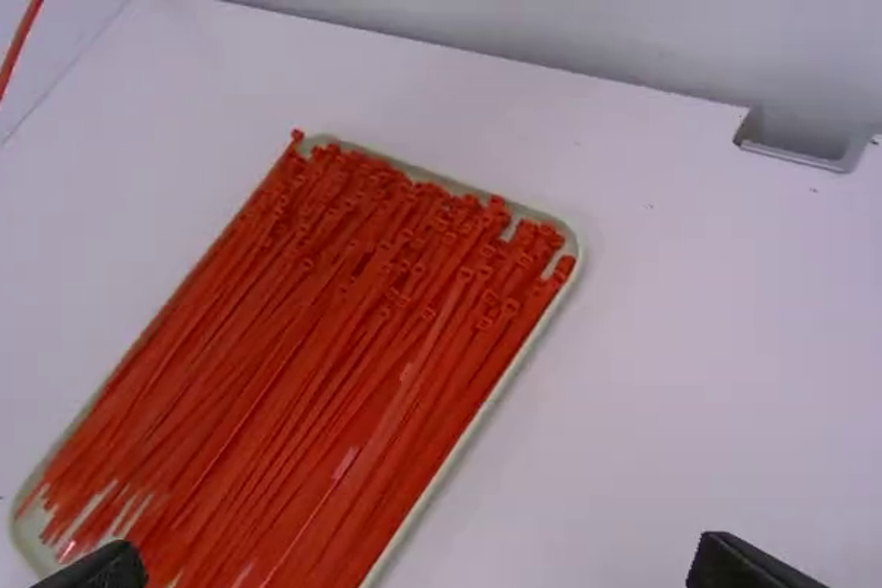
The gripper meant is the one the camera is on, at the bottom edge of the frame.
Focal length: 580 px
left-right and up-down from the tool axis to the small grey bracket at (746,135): Right: 20.1 cm; up: 4.3 cm.
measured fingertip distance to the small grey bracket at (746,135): 36.7 cm.
